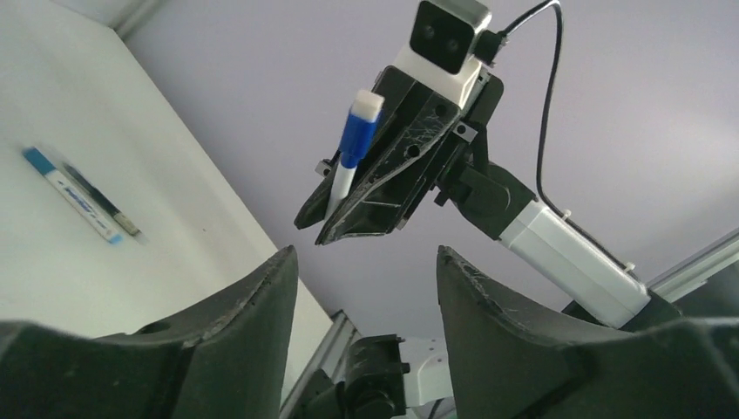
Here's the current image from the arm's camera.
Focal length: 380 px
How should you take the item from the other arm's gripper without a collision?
Approach slowly and grip its exposed end
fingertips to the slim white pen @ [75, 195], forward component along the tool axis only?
0.173 m
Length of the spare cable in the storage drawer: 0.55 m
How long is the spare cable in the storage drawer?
0.55 m
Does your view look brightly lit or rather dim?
Rather dim
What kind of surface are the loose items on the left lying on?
They are lying on a plain, light-coloured flat surface.
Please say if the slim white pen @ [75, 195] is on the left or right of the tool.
left
